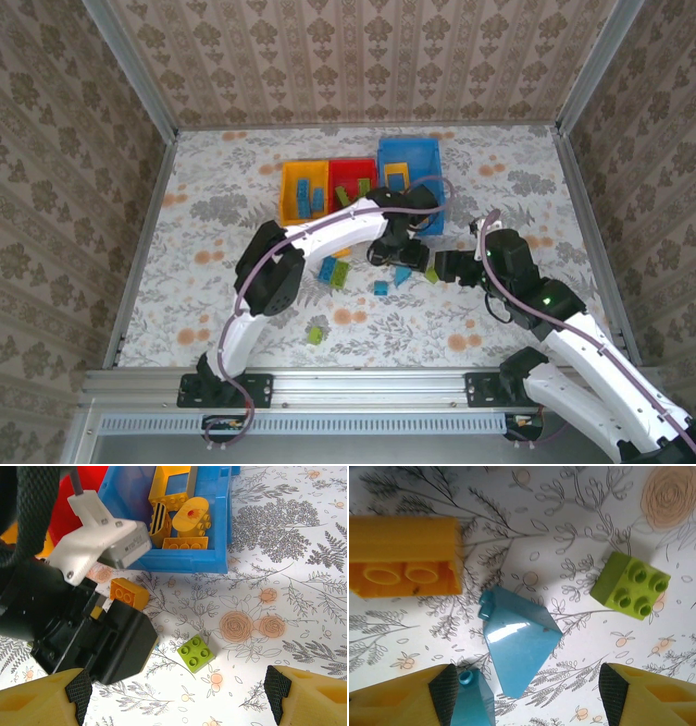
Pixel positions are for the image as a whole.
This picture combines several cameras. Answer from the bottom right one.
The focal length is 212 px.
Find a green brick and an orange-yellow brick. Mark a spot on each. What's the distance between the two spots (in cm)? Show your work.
Green brick: at (630, 586), depth ≈ 12.0 cm
Orange-yellow brick: at (403, 555), depth ≈ 7.8 cm
Gap across the image ≈ 10.6 cm
Depth gap = 12.0 - 7.8 = 4.2 cm
Total distance = √(gap across the image² + depth gap²) = √(10.6² + 4.2²) = 11.4 cm
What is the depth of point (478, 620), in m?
0.132
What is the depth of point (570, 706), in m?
0.177
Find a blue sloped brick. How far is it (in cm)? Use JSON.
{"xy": [520, 653], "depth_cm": 10.8}
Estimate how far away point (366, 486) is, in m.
0.097
